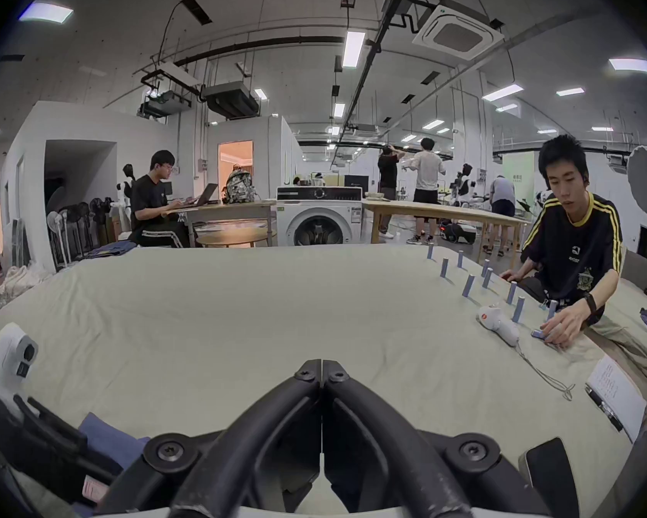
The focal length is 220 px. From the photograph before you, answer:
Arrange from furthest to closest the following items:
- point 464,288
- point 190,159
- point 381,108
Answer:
point 381,108, point 190,159, point 464,288

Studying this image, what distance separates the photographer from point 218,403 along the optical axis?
236 mm

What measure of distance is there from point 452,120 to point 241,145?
6.948 metres

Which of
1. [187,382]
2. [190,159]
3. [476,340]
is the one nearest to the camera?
[187,382]

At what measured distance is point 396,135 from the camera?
702.9 centimetres

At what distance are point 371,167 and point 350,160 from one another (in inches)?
31.03

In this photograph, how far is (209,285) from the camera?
1.930ft

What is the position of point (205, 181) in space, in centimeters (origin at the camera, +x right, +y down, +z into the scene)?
(-356.4, -237.7, 578.5)

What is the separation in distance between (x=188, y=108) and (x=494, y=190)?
7.392 meters

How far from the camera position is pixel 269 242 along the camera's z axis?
179.8 centimetres

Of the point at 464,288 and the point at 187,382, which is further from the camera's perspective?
the point at 464,288

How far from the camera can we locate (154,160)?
1.374m

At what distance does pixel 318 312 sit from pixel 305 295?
0.302 feet

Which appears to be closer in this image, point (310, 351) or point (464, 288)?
point (310, 351)

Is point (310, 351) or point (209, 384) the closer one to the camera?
point (209, 384)

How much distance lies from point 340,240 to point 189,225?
1.333m

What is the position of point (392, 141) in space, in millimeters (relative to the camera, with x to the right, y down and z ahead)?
(2546, -4336, 7131)

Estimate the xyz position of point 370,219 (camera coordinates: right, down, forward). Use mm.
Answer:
(352, -298, 1619)

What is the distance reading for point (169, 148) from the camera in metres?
4.704

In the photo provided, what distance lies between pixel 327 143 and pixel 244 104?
10.813 ft

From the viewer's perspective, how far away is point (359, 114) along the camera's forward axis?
6873mm

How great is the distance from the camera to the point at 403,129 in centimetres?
690.2

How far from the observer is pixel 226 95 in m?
3.995
